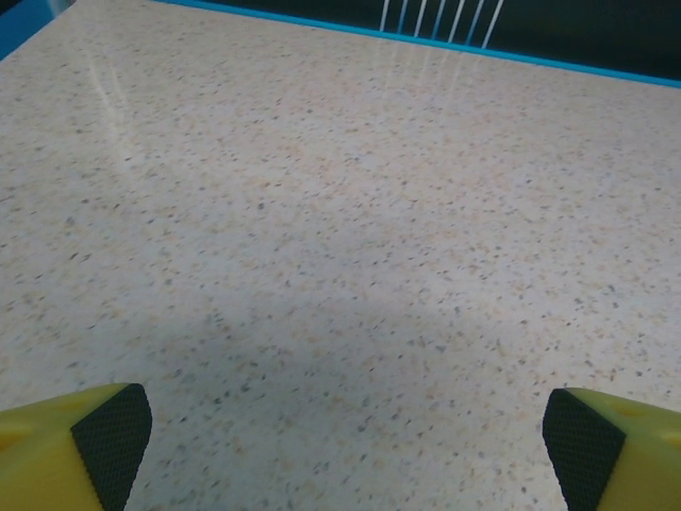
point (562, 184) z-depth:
0.294 m
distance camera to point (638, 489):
0.065 m
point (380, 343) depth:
0.203 m
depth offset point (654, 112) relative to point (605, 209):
0.091 m
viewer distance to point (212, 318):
0.201 m
